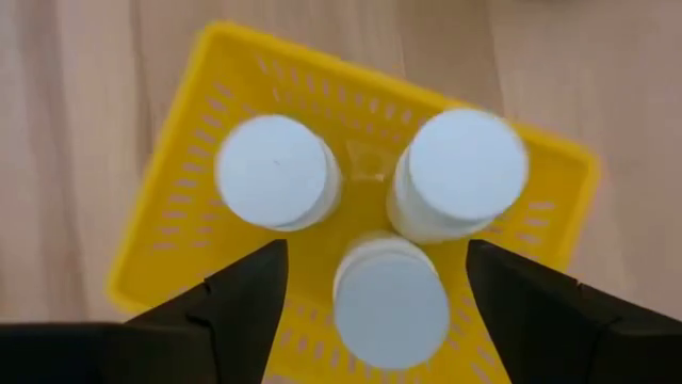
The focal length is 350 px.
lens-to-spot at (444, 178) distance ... 10.5 cm
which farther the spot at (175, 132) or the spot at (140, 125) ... the spot at (140, 125)
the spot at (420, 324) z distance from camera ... 11.1 cm
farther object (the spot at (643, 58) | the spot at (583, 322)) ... the spot at (643, 58)
